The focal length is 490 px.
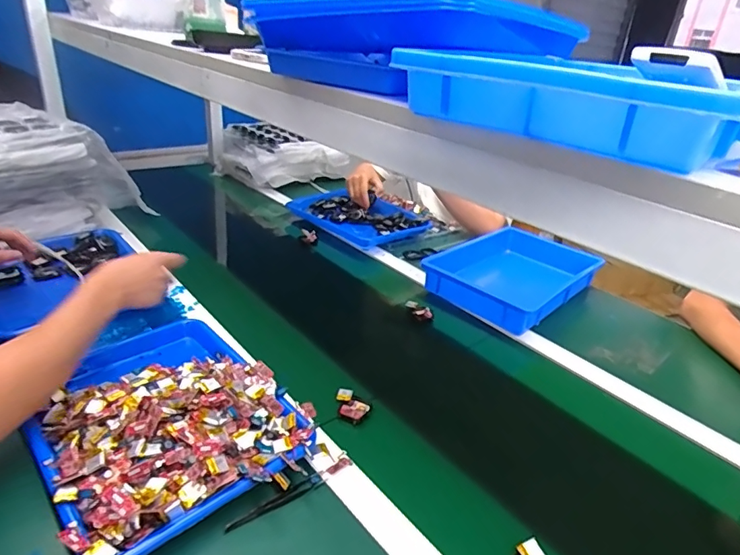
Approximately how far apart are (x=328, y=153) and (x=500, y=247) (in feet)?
2.008

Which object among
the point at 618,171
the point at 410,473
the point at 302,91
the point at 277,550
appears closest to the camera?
the point at 618,171

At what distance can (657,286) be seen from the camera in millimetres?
2184

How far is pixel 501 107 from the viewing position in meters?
0.303

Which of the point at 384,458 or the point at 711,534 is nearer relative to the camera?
the point at 384,458

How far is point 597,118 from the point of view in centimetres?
25.9

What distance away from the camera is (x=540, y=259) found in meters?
1.150

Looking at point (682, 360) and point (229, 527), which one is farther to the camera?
point (682, 360)

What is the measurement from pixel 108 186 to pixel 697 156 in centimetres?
124.9

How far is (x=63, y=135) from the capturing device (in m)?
0.969

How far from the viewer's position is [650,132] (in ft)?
0.822

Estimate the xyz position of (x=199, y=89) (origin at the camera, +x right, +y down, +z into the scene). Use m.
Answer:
(-0.221, -0.246, 0.641)

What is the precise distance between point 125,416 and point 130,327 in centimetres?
26.8

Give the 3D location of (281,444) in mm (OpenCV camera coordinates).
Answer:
(-98, 187, 560)

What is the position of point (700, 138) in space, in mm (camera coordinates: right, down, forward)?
(168, -71, 239)

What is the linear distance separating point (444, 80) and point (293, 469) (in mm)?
433

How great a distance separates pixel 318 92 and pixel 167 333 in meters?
0.460

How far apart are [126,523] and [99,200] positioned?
0.982 m

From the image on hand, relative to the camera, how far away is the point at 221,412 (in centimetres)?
57.6

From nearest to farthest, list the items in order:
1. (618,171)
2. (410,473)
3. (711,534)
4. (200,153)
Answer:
(618,171)
(410,473)
(711,534)
(200,153)

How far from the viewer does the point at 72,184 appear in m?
0.985

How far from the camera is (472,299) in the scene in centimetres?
89.5

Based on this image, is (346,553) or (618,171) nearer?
(618,171)
